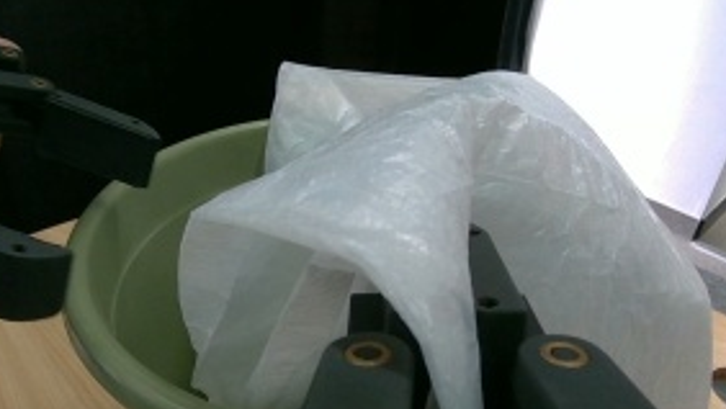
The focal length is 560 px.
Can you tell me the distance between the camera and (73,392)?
0.39m

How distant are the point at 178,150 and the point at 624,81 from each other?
1.70 meters

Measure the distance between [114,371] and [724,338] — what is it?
1.587 ft

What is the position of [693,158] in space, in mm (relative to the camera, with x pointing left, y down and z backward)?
(-976, -136, -1619)

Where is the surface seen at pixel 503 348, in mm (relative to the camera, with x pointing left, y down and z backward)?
(-20, 21, -79)

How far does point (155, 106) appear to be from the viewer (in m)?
1.33

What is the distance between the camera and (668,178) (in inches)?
66.46

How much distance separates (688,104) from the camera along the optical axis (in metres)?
1.58

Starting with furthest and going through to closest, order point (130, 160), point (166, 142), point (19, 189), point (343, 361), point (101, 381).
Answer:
point (166, 142)
point (19, 189)
point (130, 160)
point (101, 381)
point (343, 361)

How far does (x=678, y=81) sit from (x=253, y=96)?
119.5 centimetres

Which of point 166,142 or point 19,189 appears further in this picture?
point 166,142

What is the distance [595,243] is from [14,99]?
0.20 m

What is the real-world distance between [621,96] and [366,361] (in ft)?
6.08

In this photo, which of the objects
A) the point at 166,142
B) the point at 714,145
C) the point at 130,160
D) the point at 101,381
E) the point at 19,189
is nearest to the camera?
the point at 101,381

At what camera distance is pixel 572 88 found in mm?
1805

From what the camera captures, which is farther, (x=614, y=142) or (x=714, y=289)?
(x=614, y=142)

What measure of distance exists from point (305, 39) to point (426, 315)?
60.59 inches

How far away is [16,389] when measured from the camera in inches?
15.31

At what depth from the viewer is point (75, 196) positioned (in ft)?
4.22

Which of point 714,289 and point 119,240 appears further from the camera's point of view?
point 714,289

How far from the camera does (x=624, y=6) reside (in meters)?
1.61

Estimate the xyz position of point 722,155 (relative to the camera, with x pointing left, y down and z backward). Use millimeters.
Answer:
(-1027, -140, -1566)

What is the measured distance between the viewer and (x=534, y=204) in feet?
0.52
